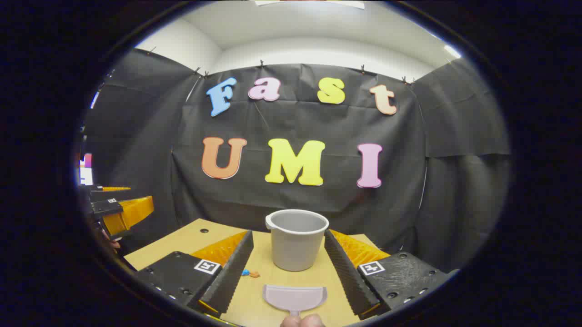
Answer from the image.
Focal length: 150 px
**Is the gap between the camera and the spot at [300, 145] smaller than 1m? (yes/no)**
Yes.

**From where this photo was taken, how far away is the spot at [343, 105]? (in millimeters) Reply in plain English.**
The camera is separated from the spot at [343, 105] by 760mm.

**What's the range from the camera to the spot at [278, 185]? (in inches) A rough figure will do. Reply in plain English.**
The spot at [278, 185] appears at a camera distance of 34in.

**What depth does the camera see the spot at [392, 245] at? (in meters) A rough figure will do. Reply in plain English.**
The range from the camera to the spot at [392, 245] is 0.82m.

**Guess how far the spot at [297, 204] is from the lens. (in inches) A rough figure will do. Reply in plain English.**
Relative to the camera, the spot at [297, 204] sits at a depth of 33in.

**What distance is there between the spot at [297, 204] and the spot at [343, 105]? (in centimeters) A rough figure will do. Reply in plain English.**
A string stretched from the spot at [297, 204] to the spot at [343, 105] would measure 73cm.

